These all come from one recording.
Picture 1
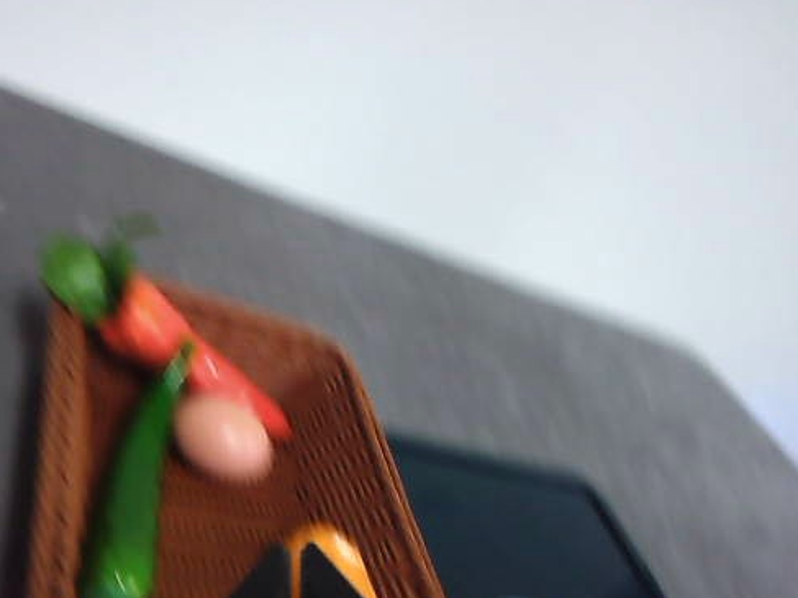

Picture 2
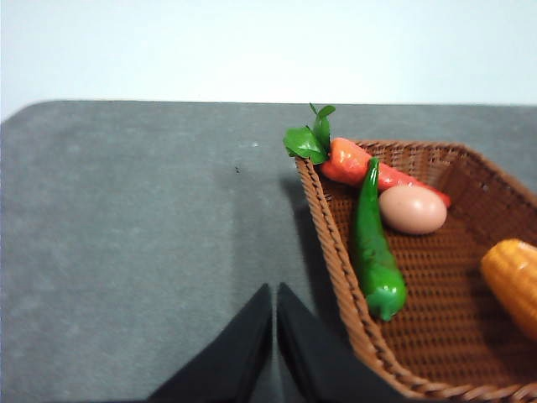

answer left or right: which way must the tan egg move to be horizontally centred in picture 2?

left

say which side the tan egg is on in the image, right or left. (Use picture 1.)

left

